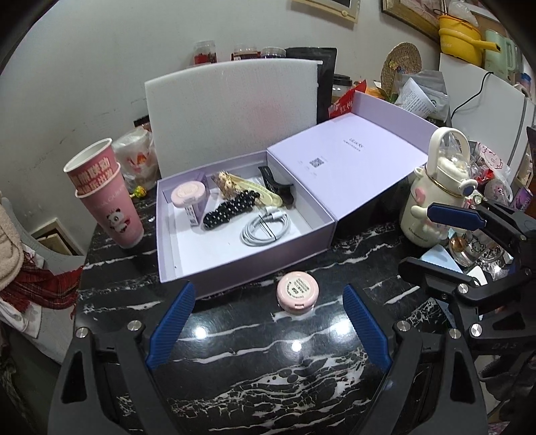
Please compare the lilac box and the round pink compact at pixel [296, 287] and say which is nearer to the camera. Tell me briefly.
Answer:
The round pink compact is the nearer one.
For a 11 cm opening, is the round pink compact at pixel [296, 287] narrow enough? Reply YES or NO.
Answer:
YES.
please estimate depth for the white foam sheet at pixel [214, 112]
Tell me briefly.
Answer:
33.5 cm from the camera.
